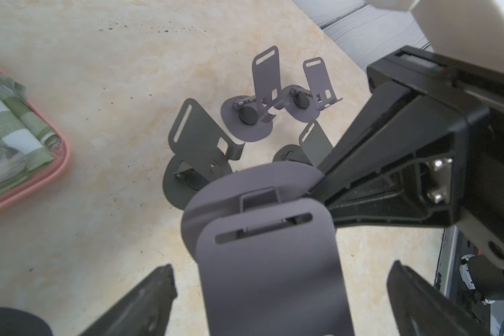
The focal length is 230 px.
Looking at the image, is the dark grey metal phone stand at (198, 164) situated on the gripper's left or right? It's left for the dark grey metal phone stand at (198, 164).
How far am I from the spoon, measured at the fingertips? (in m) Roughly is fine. About 0.26 m straight-line.
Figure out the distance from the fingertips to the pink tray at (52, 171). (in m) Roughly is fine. Close to 0.26 m.
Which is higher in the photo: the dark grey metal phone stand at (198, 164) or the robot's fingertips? The dark grey metal phone stand at (198, 164) is higher in the photo.
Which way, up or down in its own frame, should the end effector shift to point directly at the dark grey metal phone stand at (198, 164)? In the end effector's frame, the vertical direction toward the dark grey metal phone stand at (198, 164) is down.
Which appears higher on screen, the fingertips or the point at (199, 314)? In the image, the fingertips appear higher than the point at (199, 314).
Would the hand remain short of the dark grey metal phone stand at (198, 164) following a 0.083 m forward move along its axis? Yep
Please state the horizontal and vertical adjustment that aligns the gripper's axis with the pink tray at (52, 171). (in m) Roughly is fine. To line the gripper up with the pink tray at (52, 171) in its own frame, it should move 0.22 m to the left and 0.04 m down.
